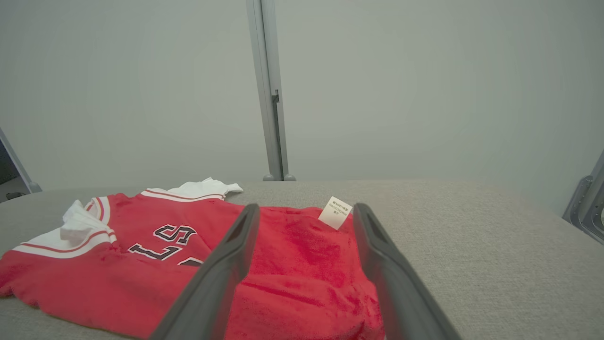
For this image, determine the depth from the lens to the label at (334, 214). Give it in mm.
Approximately 247 mm
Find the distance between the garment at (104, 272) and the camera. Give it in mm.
Approximately 209 mm
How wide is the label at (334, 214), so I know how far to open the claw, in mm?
Approximately 24 mm
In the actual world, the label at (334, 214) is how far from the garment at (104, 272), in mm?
Approximately 226 mm
